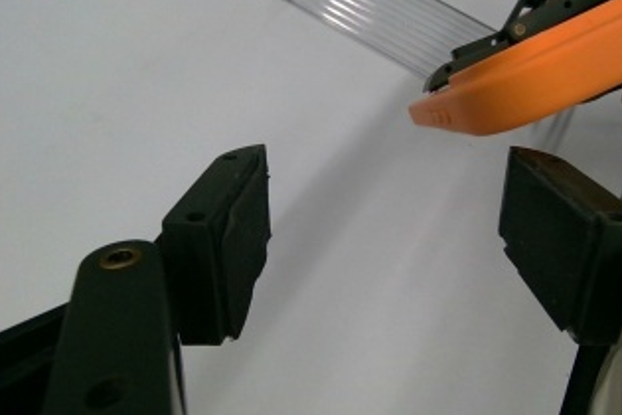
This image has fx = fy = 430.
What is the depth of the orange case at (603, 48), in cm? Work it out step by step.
Actual size ~ 1.6 cm
Endpoints: (587, 13), (620, 84)
Size in the image = sqrt((620 - 587)**2 + (84 - 13)**2) = 78 px
Distance = focal length * actual size / size in the image = 430 * 1.6 / 78 = 8.8 cm
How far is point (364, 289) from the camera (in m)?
0.271
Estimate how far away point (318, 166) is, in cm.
30.9
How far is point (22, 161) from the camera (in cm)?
27.6
